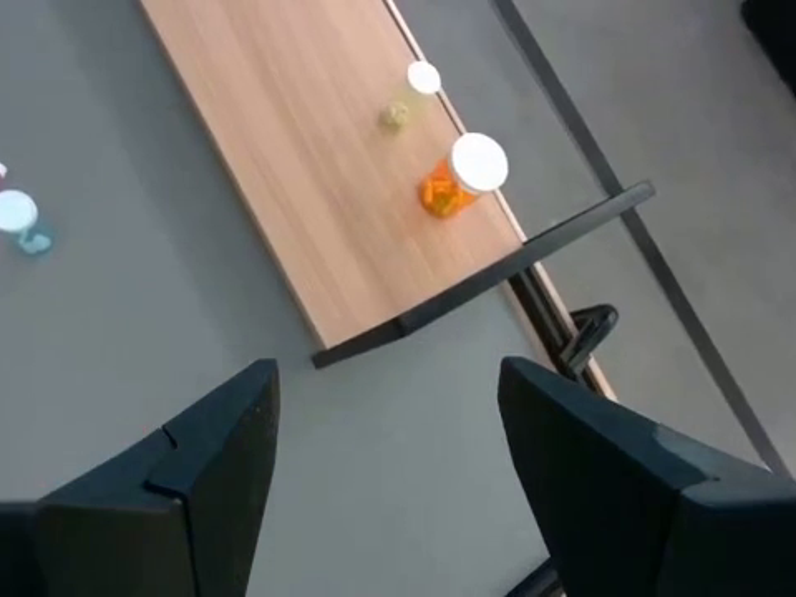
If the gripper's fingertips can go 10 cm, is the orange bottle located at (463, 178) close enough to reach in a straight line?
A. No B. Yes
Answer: A
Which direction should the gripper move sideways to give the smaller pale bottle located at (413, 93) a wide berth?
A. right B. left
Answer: B
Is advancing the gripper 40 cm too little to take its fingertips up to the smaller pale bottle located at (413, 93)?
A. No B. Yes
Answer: A
